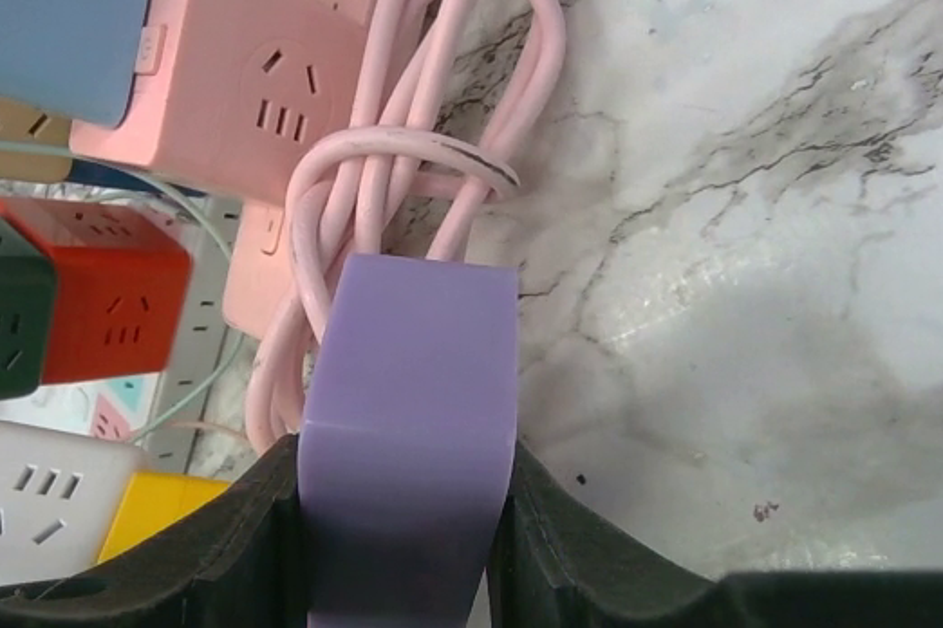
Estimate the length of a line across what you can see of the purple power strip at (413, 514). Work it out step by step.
Physical size ~ 3.0 cm
Edges: (302, 501), (495, 525)
Size in the image = sqrt((495 - 302)**2 + (525 - 501)**2) = 194 px
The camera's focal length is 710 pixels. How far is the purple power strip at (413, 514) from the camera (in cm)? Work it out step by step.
Distance = focal length * physical size / size in the image = 710 * 3.0 / 194 = 11.0 cm
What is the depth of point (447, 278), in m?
0.12
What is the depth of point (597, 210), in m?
0.22
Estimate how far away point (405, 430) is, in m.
0.10
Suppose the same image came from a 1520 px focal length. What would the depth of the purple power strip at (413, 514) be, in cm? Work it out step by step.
Distance = focal length * physical size / size in the image = 1520 * 3.0 / 194 = 23.5 cm
